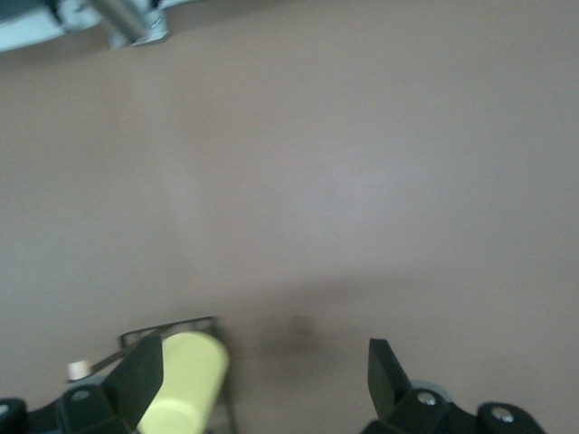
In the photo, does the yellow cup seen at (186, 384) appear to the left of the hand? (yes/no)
Yes
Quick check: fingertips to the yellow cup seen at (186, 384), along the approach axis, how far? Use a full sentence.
Looking down the gripper's axis, the fingertips are behind the yellow cup seen at (186, 384) by 14.1 cm.
